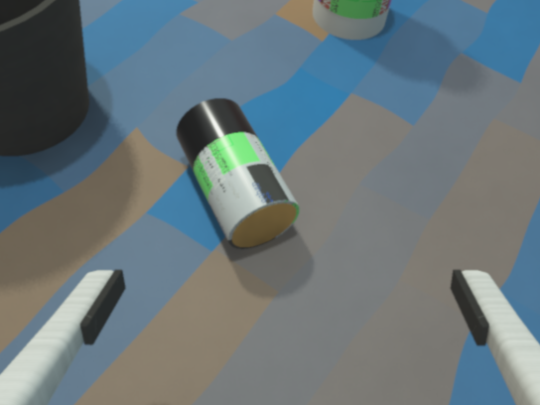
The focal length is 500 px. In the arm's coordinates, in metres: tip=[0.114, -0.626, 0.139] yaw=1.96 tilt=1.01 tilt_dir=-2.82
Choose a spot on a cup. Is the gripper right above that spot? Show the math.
Cup: at (32, 59)
Spot straight below the gripper: (269, 378)
Offset right in the image ≈ -0.098 m
Offset up in the image ≈ 0.102 m
Image right, in the arm's axes = (cos(yaw), sin(yaw)) = (cos(1.96), sin(1.96)) = (-0.379, 0.925)
Image up, in the arm's axes = (-sin(yaw), cos(yaw)) = (-0.925, -0.379)
Move = offset right × image right + offset up × image up = -0.098 × (-0.379, 0.925) + 0.102 × (-0.925, -0.379) = (-0.057, -0.129) m
New position = tip + move = (0.114, -0.626) + (-0.057, -0.129) = (0.057, -0.755) m
Length of the move = √((-0.057)² + (-0.129)²) = 0.141 m
Lined up (within 0.02 m)? 0.141 ≥ 0.02, so no
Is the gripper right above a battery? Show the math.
Battery: at (235, 174)
Spot straight below the gripper: (269, 378)
Offset right in the image ≈ -0.018 m
Offset up in the image ≈ 0.072 m
Image right, in the arm's axes = (cos(yaw), sin(yaw)) = (cos(1.96), sin(1.96)) = (-0.379, 0.925)
Image up, in the arm's axes = (-sin(yaw), cos(yaw)) = (-0.925, -0.379)
Move = offset right × image right + offset up × image up = -0.018 × (-0.379, 0.925) + 0.072 × (-0.925, -0.379) = (-0.060, -0.044) m
New position = tip + move = (0.114, -0.626) + (-0.060, -0.044) = (0.054, -0.670) m
Length of the move = √((-0.060)² + (-0.044)²) = 0.074 m
Lined up (within 0.02 m)? 0.074 ≥ 0.02, so no
